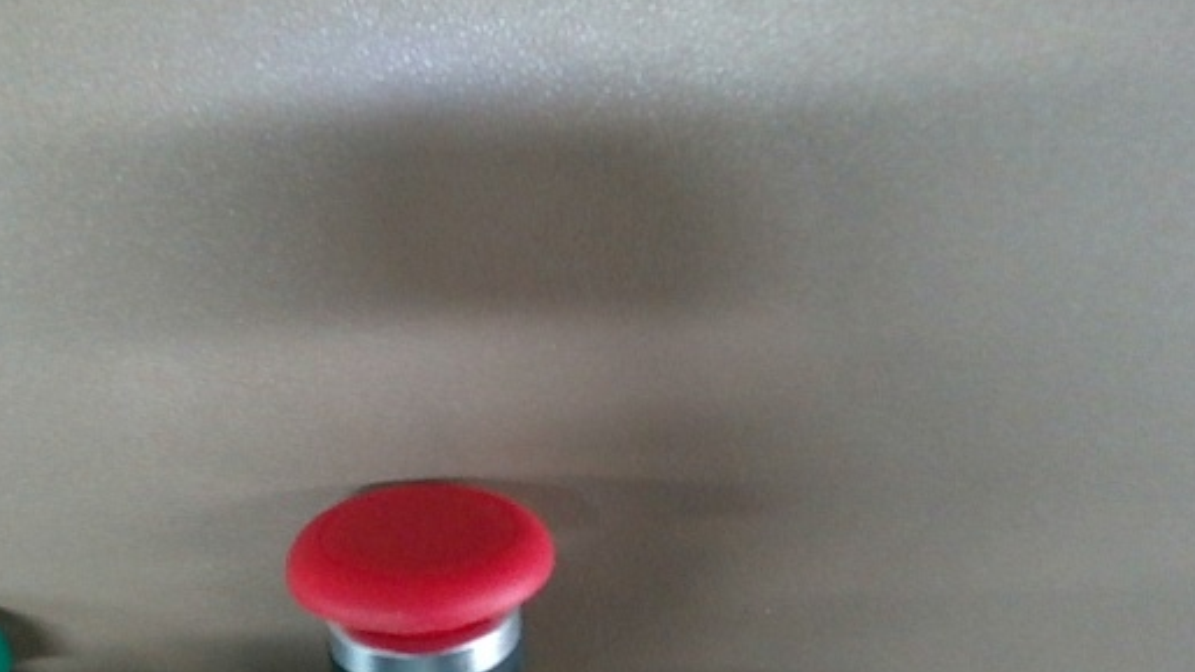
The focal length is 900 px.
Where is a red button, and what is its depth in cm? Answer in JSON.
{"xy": [414, 566], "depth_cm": 12.5}
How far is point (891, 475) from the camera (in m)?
0.141
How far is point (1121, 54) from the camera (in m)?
0.120
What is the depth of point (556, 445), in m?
0.143
